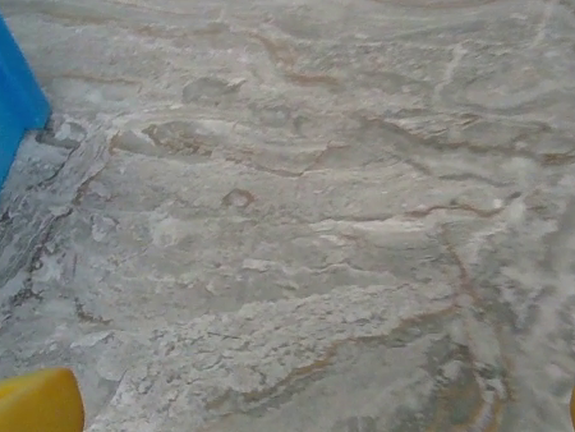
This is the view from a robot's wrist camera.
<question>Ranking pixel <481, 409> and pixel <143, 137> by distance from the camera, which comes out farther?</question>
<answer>Pixel <143, 137> is further away.</answer>
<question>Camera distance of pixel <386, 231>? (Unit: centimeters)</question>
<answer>Its depth is about 22.7 cm.</answer>
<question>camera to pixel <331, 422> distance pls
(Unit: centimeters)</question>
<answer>Close to 18.3 cm.</answer>
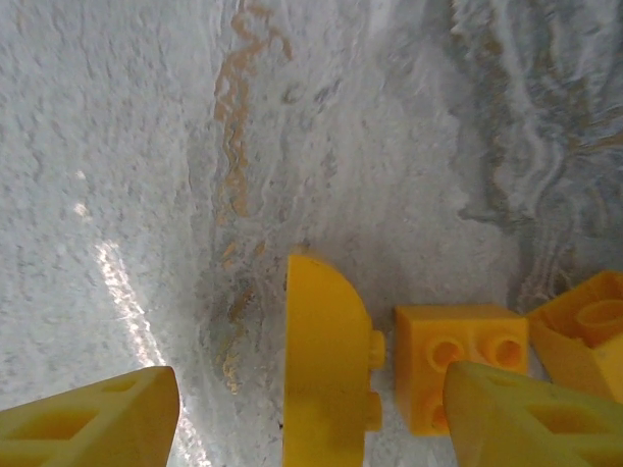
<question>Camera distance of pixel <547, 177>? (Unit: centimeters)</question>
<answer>Its depth is about 12.3 cm.</answer>
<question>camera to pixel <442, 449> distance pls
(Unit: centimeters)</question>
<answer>Close to 12.6 cm.</answer>
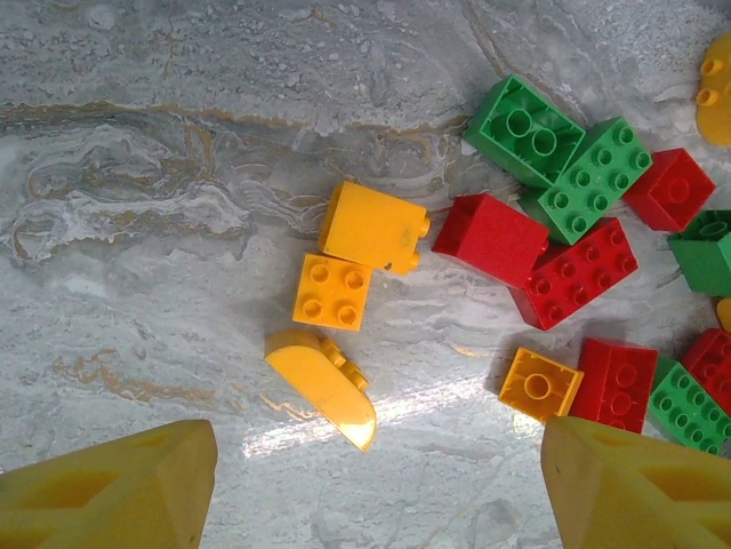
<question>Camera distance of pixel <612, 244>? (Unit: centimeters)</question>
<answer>Its depth is about 22.9 cm.</answer>
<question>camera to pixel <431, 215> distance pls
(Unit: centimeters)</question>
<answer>Close to 23.0 cm.</answer>
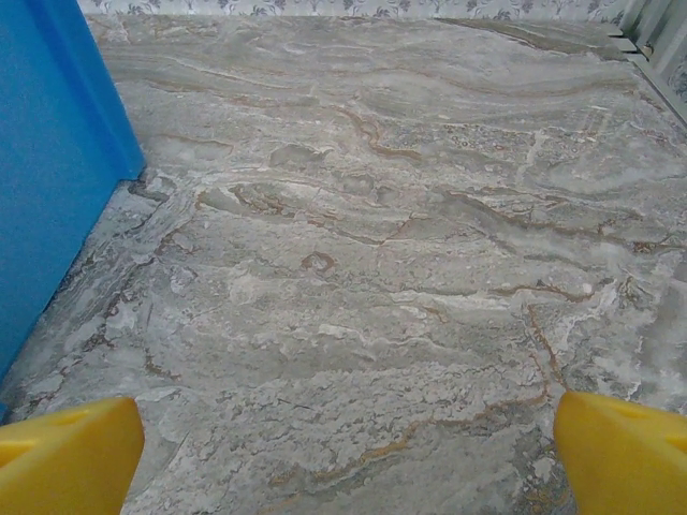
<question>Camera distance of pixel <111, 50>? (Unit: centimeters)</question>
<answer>Its depth is about 31.6 cm.</answer>
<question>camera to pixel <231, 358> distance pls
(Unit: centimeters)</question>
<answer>Close to 16.7 cm.</answer>
